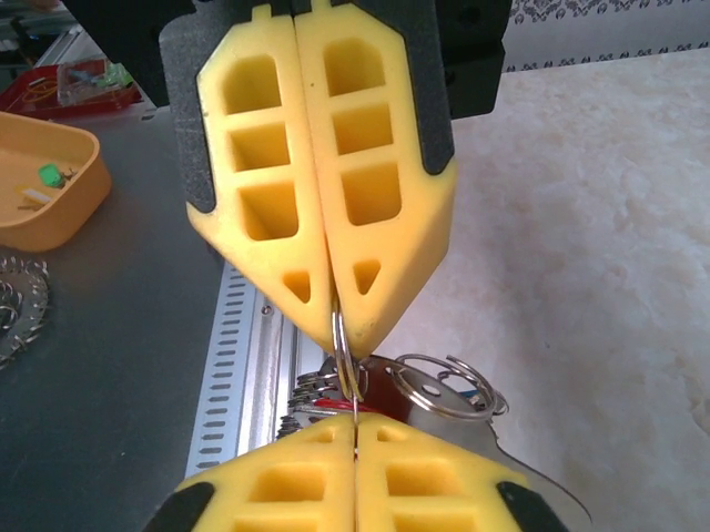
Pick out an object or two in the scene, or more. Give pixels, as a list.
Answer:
- thin silvery wire keyring (344, 349)
- coiled split ring (444, 382)

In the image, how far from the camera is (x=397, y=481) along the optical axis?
0.071 m

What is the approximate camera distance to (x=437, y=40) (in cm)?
7.7

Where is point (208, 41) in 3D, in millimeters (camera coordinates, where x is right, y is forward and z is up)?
(-27, 81, 43)

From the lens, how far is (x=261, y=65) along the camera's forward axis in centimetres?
8.1

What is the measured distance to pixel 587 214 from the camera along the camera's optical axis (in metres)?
0.456

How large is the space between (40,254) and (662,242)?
0.675 metres

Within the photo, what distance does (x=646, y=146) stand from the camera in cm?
50.6

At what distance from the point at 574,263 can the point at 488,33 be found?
0.359 m

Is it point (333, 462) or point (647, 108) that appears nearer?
point (333, 462)

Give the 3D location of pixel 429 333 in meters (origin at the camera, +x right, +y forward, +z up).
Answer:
(0.067, 0.394, -0.056)

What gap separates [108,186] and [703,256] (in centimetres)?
66.8

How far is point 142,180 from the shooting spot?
1.883 ft

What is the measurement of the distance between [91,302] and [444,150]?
1.592 feet

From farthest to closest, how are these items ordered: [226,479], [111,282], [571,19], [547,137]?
[571,19], [547,137], [111,282], [226,479]

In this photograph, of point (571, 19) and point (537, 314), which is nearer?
point (537, 314)

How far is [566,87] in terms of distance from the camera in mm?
594

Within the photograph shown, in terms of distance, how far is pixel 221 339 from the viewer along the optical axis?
1.359 feet
